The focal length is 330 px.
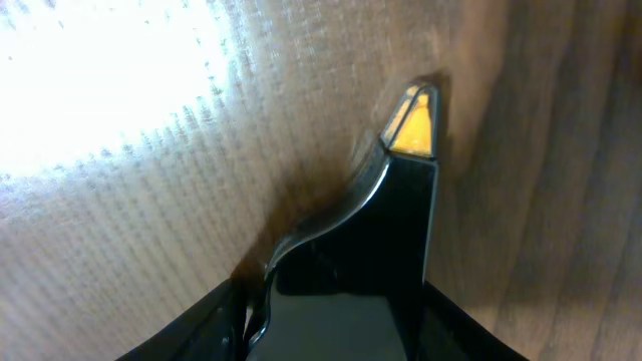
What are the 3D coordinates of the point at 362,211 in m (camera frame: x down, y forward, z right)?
(0.006, 0.070, 0.008)

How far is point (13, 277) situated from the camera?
0.094 metres

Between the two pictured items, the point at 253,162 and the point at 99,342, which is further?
the point at 99,342

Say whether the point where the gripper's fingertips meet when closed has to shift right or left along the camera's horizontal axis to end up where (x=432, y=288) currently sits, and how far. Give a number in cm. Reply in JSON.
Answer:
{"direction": "right", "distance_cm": 2.9}

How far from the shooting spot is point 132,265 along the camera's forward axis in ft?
0.301

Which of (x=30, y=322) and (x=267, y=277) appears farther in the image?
(x=30, y=322)

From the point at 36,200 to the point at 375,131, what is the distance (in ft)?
0.286

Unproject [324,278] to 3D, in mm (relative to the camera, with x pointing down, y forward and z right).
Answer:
(22, 75, 0)

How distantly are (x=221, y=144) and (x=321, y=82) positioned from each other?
2.7 centimetres

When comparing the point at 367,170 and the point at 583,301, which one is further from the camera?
the point at 583,301

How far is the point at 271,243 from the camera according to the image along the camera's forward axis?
8.8 centimetres

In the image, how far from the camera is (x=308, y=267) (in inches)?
2.91

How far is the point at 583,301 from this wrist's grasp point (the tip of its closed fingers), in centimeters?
7.8

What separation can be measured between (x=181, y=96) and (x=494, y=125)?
0.228 ft

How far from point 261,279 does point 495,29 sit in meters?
0.083

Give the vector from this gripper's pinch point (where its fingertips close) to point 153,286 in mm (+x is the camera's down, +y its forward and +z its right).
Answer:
(-3, 0, -49)

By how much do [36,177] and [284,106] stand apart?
0.213 feet

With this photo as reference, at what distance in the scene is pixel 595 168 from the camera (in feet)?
0.252

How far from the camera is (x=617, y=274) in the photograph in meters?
0.091

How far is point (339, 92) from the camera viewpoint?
70 mm

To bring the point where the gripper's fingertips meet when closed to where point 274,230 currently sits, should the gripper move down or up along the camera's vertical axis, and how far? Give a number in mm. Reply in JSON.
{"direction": "up", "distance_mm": 21}

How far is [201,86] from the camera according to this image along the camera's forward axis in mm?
69

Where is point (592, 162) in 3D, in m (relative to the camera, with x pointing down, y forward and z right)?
(-0.004, 0.076, 0.064)

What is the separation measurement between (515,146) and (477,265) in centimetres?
3.5

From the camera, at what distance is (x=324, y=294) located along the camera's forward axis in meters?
0.076
